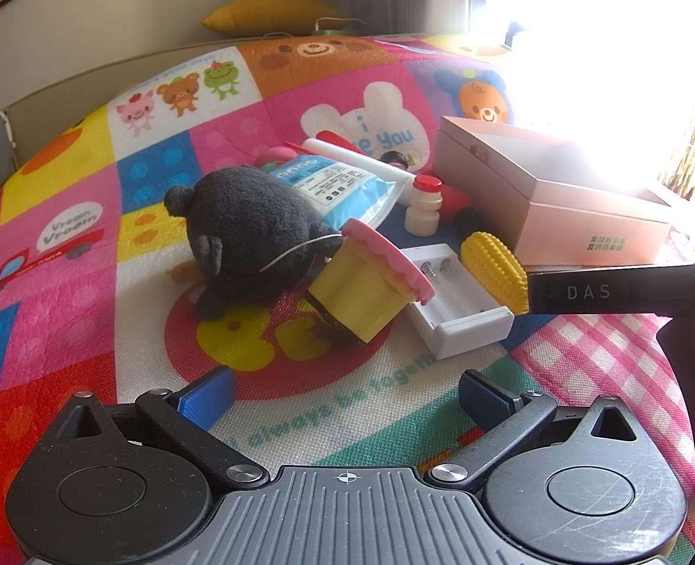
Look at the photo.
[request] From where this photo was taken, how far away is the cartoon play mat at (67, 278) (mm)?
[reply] 212 millimetres.
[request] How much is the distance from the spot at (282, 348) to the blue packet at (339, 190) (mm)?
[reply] 117 millimetres.
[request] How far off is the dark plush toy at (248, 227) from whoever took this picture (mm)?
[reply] 162 millimetres.
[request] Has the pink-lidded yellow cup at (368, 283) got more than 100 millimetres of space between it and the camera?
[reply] Yes.
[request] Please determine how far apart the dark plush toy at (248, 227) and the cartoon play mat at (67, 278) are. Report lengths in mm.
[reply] 185 millimetres.
